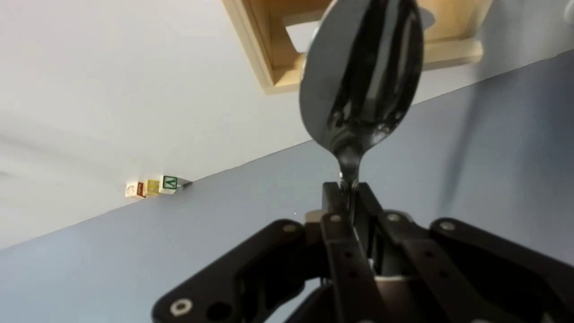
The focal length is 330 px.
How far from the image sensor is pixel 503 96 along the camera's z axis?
1.463 ft

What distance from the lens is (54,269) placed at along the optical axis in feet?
3.038

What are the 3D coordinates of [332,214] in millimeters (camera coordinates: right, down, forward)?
(17, 20, 129)

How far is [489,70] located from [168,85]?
428 millimetres

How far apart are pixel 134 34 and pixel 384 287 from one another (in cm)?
36.4

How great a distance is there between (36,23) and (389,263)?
404mm

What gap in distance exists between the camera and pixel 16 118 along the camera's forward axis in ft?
1.554

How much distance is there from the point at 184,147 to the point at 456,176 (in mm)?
435

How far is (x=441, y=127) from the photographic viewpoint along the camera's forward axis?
482mm

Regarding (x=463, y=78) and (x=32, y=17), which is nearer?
(x=32, y=17)

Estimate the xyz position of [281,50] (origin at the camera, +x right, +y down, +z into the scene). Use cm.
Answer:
(-0.5, -7.3, 21.2)

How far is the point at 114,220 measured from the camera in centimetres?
83.6

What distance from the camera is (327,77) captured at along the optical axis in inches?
5.59

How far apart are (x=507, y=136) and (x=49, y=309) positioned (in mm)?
1128

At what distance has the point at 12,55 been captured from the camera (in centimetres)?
36.9

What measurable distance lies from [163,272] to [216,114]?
410 millimetres

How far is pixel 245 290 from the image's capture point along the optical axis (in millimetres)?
95

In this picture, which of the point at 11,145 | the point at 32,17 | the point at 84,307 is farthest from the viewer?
the point at 84,307

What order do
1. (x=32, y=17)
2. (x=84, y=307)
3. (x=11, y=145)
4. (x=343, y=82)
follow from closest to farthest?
(x=343, y=82), (x=32, y=17), (x=11, y=145), (x=84, y=307)

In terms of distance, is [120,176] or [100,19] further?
[120,176]

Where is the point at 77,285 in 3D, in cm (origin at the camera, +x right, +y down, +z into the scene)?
(-54.9, 31.8, 85.4)

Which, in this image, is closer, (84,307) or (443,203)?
(443,203)

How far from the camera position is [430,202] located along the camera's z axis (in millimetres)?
473
